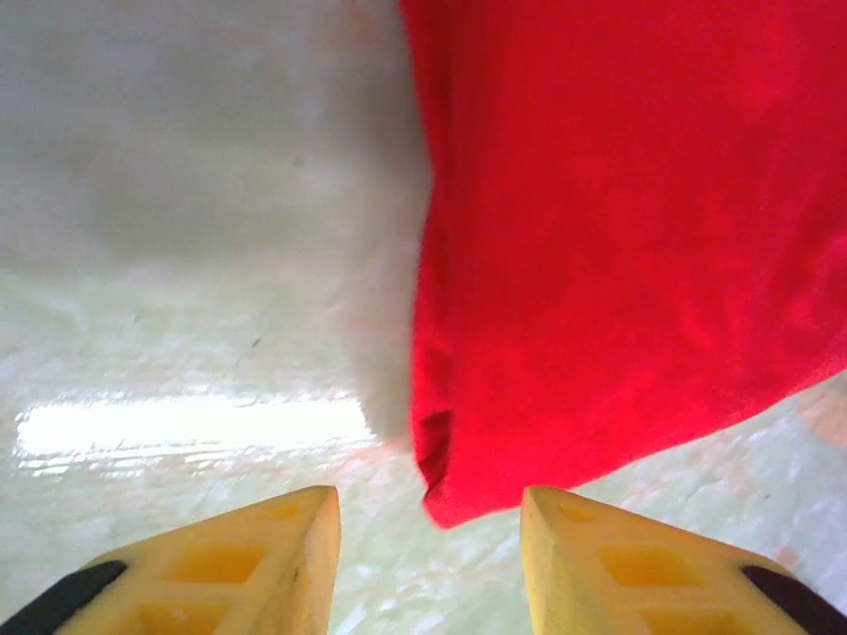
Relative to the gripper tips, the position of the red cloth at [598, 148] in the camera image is higher.
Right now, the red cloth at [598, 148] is 9.9 centimeters from the gripper tips.
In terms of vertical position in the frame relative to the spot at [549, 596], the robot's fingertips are further up.
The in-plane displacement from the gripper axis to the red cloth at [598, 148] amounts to 4.5 centimeters right and 4.4 centimeters up.
